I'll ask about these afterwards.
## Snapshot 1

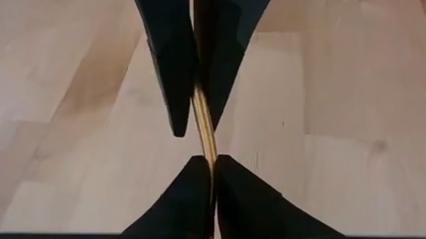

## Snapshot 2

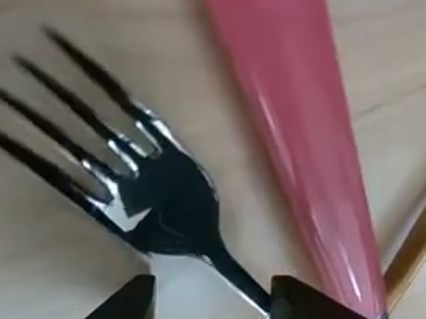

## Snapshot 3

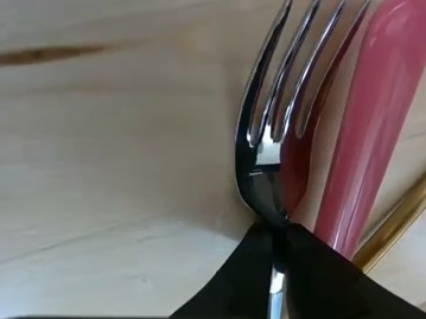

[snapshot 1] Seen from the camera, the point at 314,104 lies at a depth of 0.231m.
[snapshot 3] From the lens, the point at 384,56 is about 0.089m away.
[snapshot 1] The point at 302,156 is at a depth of 0.209m.
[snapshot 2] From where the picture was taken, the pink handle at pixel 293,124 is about 0.094m away.
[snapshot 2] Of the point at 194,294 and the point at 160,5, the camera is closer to the point at 160,5.
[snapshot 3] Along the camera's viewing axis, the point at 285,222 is 0.103m out.
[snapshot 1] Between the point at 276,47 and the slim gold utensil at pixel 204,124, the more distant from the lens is the point at 276,47.
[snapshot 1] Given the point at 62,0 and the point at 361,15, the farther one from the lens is the point at 62,0.
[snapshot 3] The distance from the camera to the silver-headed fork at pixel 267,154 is 0.096m.
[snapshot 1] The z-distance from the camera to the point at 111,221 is 0.191m.
